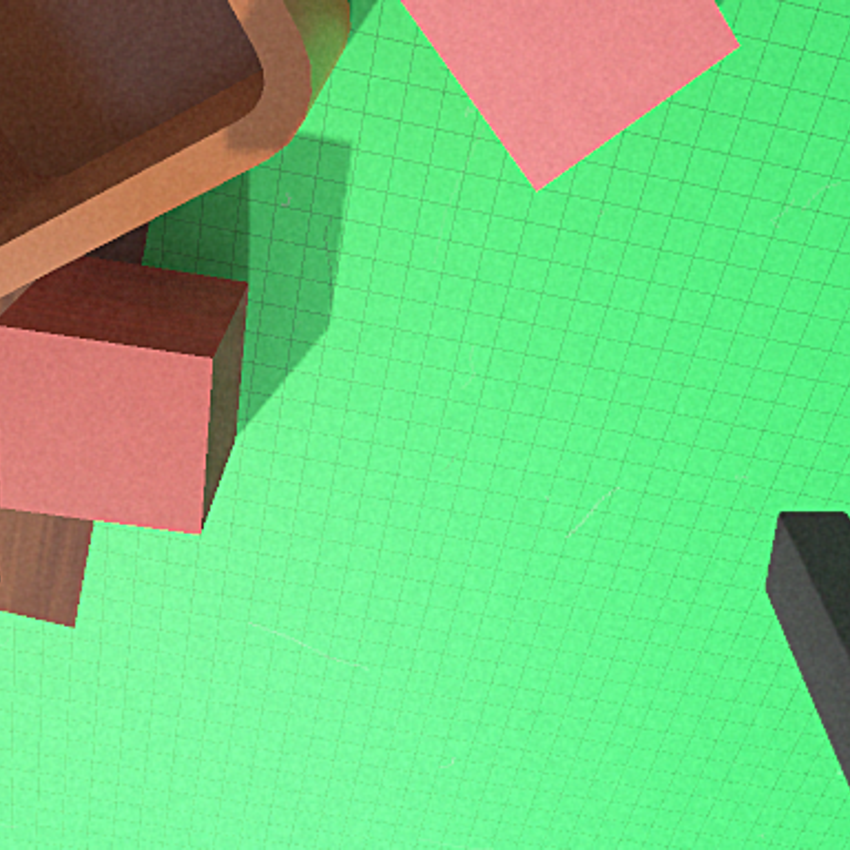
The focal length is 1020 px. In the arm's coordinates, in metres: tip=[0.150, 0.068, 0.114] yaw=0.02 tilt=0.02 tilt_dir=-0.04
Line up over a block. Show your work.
Block: at (118, 392)
Going straight down, the gripper lands at: (408, 237)
Error right in the picture ≈ -0.059 m
Error up in the picture ≈ -0.019 m
Picture right, in the arm's axes = (cos(yaw), sin(yaw)) = (cos(0.02), sin(0.02)) = (1.000, 0.020)
Picture up, in the arm's axes = (-sin(yaw), cos(yaw)) = (-0.020, 1.000)
Move = error right × picture right + error up × picture up = -0.059 × (1.000, 0.020) + (-0.019) × (-0.020, 1.000) = (-0.059, -0.020) m
Target = tip + move = (0.150, 0.068) + (-0.059, -0.020) = (0.091, 0.048) m
Length of the move = √((-0.059)² + (-0.020)²) = 0.062 m
Already lined up (within 0.02 m)? 0.062 ≥ 0.02, so no
